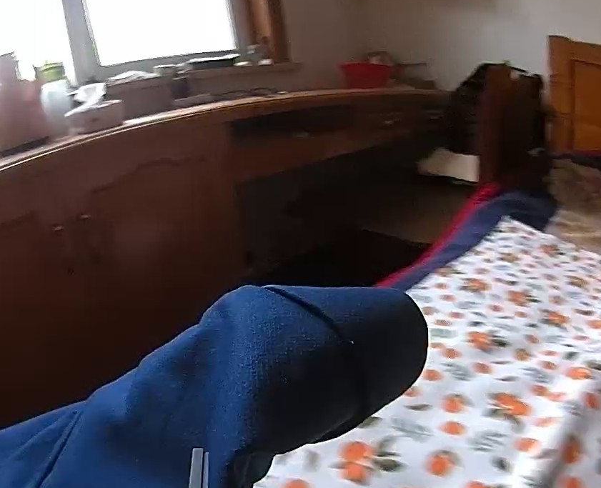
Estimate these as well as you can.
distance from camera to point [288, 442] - 11.0 cm
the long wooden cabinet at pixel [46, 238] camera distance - 69.7 cm
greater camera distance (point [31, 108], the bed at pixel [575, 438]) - point [31, 108]
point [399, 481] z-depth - 31.3 cm
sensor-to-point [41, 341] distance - 70.9 cm
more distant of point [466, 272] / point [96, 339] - point [96, 339]
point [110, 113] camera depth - 83.9 cm
